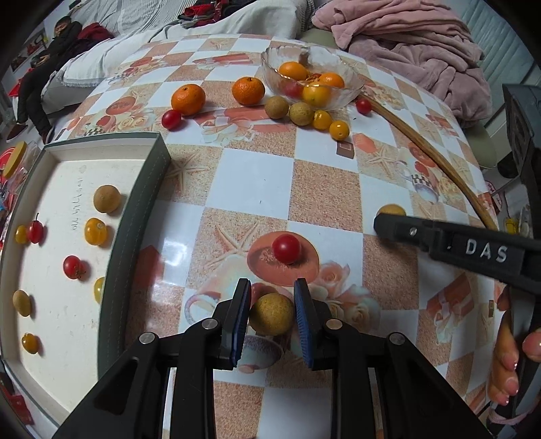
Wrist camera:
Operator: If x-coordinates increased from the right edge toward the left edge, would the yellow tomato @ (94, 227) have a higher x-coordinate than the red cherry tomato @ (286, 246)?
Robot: yes
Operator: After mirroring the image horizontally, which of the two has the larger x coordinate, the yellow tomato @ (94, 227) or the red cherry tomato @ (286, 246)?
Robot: the yellow tomato
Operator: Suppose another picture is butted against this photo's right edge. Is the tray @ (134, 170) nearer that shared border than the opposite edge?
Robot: no
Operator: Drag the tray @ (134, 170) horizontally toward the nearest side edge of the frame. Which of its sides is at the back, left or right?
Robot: right
